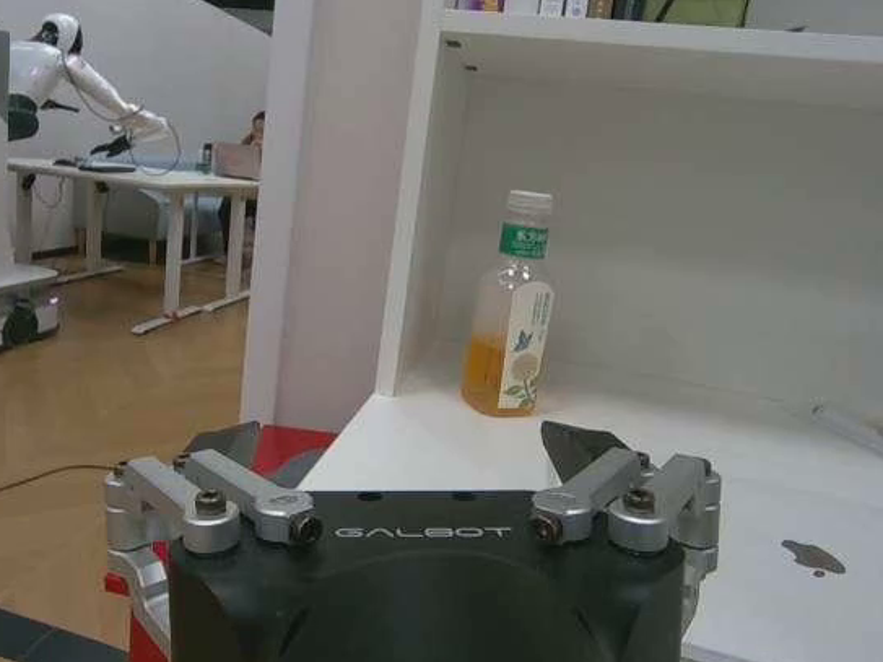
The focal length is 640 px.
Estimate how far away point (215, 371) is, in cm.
271.2
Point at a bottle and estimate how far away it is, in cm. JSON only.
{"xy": [503, 373], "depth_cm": 56.8}
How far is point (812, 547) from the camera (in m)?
0.395
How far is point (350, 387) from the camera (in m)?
0.890
